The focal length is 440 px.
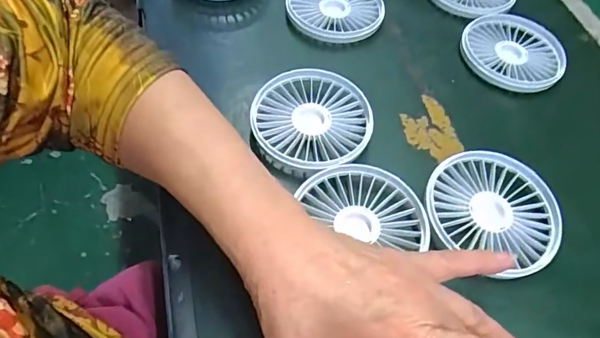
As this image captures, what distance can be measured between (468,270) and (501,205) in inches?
3.14

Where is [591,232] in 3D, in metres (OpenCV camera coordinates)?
(0.205, 0.045, 0.309)

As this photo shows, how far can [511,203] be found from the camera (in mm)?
303

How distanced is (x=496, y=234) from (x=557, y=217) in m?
0.05

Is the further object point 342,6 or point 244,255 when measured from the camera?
point 342,6

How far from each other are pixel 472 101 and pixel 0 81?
33.2cm

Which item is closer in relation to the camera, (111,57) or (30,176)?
(111,57)

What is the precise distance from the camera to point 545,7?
47.2 centimetres

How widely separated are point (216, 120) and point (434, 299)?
14.9cm

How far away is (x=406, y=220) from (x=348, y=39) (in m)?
0.18

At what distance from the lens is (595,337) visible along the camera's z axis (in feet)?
0.89

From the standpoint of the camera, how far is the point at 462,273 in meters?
0.24

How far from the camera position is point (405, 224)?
288mm

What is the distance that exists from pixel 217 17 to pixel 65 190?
2.843 ft

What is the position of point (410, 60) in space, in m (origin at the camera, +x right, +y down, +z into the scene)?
(0.098, -0.096, 0.391)

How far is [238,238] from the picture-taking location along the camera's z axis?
210 mm

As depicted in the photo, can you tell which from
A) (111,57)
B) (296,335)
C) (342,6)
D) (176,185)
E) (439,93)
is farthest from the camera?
(342,6)

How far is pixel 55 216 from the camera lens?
1.04 metres

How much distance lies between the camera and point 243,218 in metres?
0.21

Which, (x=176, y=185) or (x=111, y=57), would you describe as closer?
(x=176, y=185)

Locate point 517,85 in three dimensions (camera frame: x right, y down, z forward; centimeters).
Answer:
(18.4, -7.0, 37.2)

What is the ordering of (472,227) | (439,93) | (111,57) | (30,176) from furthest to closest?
(30,176), (439,93), (472,227), (111,57)

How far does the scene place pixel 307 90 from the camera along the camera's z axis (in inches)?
14.27
